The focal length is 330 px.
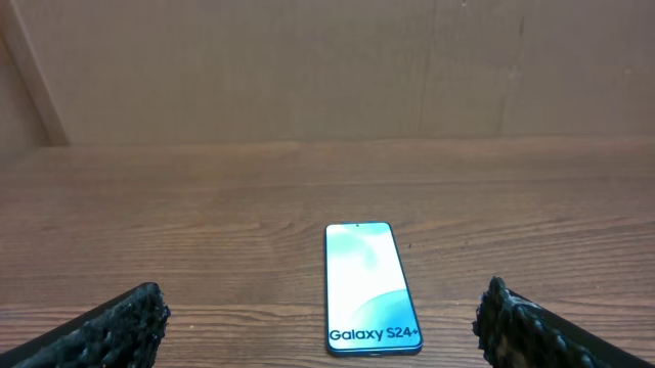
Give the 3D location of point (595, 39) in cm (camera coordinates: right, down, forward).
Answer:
(43.6, -23.8, 53.9)

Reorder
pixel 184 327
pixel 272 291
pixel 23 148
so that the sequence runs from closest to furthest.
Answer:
pixel 184 327
pixel 272 291
pixel 23 148

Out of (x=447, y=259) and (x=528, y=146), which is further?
(x=528, y=146)

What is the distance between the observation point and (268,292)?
12.19 inches

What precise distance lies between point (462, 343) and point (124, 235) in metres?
0.37

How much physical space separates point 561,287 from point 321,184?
30.1 centimetres

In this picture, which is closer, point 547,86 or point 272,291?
point 272,291

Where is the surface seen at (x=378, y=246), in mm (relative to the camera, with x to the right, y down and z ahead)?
(52, 65, 348)

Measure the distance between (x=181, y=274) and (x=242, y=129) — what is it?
13.21 inches

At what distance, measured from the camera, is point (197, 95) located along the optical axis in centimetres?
57.9

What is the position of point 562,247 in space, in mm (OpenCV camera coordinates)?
(250, 68, 352)

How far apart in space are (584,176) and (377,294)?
0.40 meters

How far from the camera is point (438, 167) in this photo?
51.3 centimetres

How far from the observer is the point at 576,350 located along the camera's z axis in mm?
63

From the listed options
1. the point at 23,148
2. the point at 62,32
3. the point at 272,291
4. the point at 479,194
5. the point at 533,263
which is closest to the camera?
the point at 272,291

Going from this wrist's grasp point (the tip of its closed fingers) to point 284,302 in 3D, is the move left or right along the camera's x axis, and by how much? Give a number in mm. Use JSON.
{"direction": "left", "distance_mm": 39}

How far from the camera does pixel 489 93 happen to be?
1.899 feet

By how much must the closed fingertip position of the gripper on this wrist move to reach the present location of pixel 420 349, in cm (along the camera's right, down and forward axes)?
(7.1, 9.2, 15.8)

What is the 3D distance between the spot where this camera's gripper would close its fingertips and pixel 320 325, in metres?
0.20

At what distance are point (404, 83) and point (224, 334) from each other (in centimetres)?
47.4

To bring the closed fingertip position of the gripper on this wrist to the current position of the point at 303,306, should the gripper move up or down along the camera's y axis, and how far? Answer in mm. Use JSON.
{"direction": "down", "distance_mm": 75}

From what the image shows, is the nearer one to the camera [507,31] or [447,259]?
[447,259]

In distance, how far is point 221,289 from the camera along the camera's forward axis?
314 millimetres

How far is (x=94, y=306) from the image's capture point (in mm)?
301

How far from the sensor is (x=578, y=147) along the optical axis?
562mm

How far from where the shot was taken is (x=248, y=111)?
1.943 ft

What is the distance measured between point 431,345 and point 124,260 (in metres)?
0.32
